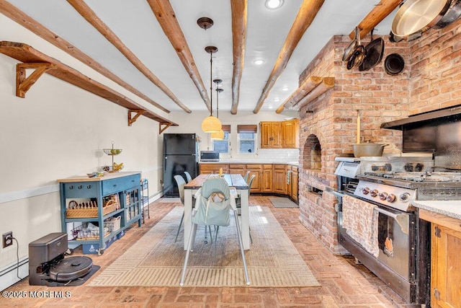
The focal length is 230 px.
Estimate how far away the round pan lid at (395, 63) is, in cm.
260.4
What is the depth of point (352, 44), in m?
2.349
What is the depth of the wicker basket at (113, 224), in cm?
301.2
